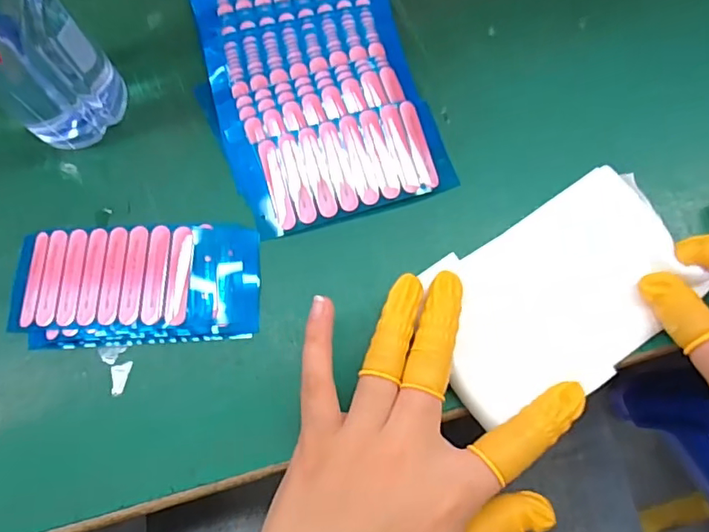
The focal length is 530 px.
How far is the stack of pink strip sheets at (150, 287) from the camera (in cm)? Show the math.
Opposite edges: (13, 292), (260, 279)
Physical size: about 13.1 cm
Size in the image = sqrt((260 - 13)^2 + (292 - 279)^2) = 247 px
Distance from the camera = focal length * physical size / size in the image = 530 * 13.1 / 247 = 28.1 cm
